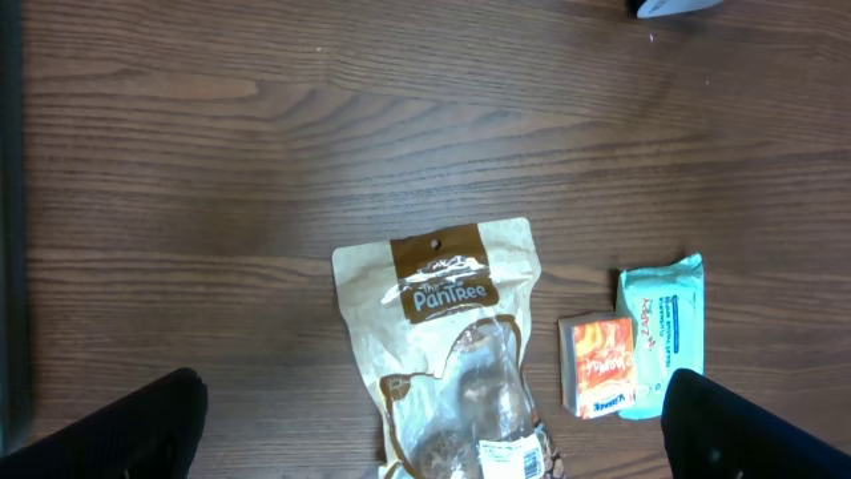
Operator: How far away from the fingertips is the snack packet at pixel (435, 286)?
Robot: 8.4in.
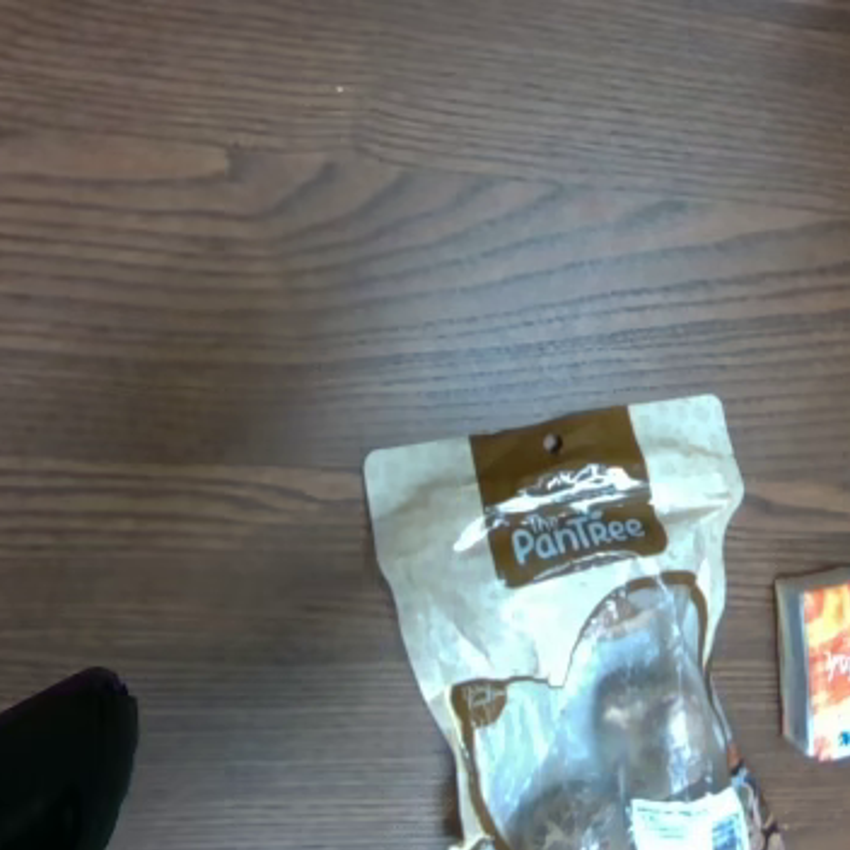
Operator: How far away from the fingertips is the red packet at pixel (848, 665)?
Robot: 11.1in.
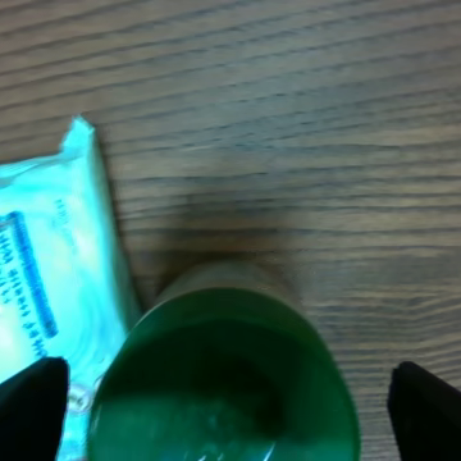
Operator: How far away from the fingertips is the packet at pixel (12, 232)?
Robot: 4.2in.
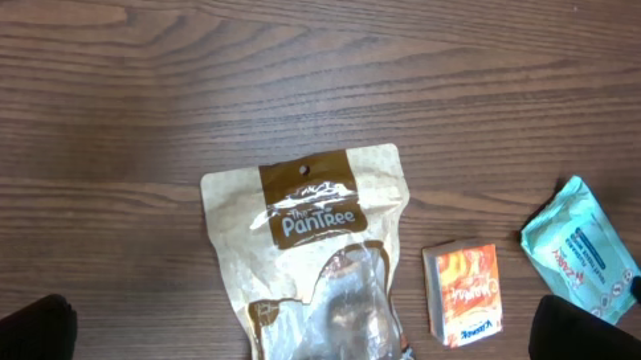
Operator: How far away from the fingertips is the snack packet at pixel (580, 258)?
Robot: 14.0in.
